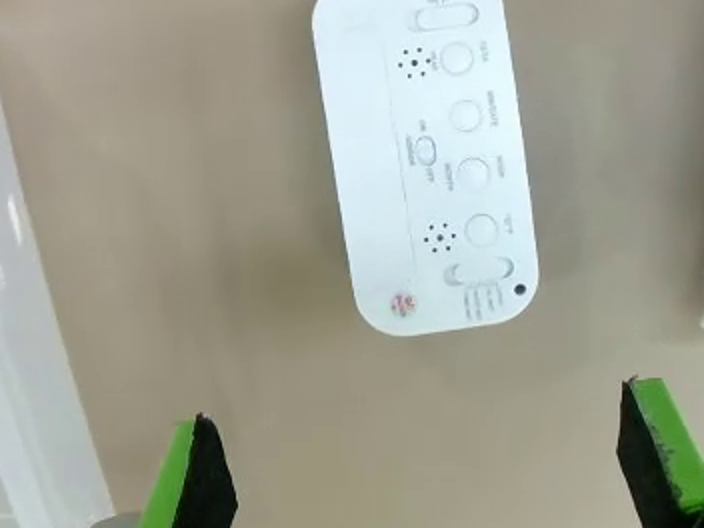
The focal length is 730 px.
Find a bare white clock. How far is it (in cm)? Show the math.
Pixel: (425, 179)
Endpoints: (332, 162), (522, 135)
Size in the image = √((522 - 332)² + (162 - 135)²) = 192 px
Physical size ≈ 6.9 cm
Depth = focal length · physical size / size in the image = 730 · 6.9 / 192 = 26.2 cm
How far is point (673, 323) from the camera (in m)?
0.315
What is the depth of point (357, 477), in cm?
32.9
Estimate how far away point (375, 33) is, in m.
0.254
